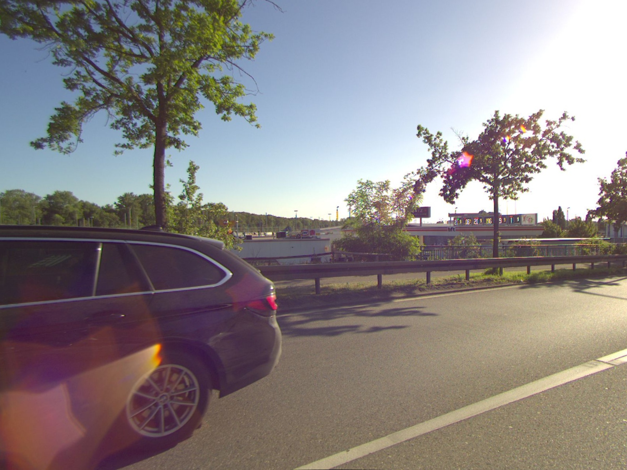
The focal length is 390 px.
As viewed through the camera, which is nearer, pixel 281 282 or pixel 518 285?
pixel 281 282

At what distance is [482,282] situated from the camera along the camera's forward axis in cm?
1167

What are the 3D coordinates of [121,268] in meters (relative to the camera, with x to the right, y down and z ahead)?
(-1.42, 0.24, 2.97)

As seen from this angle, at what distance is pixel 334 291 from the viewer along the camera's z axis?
371cm

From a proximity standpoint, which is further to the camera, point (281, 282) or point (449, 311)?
point (449, 311)

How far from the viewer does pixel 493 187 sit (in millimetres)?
14385

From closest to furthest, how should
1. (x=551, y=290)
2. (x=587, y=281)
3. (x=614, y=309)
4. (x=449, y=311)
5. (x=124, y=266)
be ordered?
(x=124, y=266), (x=449, y=311), (x=614, y=309), (x=551, y=290), (x=587, y=281)

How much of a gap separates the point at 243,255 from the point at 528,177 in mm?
14080

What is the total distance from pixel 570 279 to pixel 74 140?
1574 centimetres

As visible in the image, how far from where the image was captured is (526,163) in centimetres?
1494

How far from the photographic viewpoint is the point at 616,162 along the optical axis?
70.2 ft

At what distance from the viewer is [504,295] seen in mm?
9584

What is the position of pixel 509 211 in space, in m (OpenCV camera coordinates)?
(19.20, -2.23, 36.61)

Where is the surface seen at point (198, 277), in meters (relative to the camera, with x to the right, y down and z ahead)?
(-0.99, 0.35, 3.43)

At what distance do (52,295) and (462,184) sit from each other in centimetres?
1559

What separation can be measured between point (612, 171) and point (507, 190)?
12.5m

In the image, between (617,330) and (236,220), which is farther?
(236,220)

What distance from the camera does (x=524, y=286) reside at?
11.2 meters

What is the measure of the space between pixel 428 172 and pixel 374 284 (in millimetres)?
6075

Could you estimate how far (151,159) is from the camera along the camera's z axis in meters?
7.54

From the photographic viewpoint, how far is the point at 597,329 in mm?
6243

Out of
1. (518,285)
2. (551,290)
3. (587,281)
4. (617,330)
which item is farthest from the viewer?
(587,281)

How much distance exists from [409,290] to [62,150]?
8.25m
